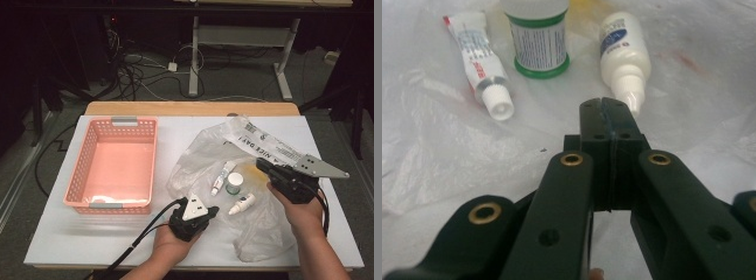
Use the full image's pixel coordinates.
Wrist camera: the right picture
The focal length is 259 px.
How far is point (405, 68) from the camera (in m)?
0.17
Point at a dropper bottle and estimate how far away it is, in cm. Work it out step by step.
Location: (621, 53)
Opposite edges: (601, 64), (650, 64)
Size in pixels = 650 - 601 = 49 px
True size ≈ 3.2 cm
Depth = focal length · true size / size in pixels = 259 · 3.2 / 49 = 16.9 cm
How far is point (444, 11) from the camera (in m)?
0.22
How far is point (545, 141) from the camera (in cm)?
14.5
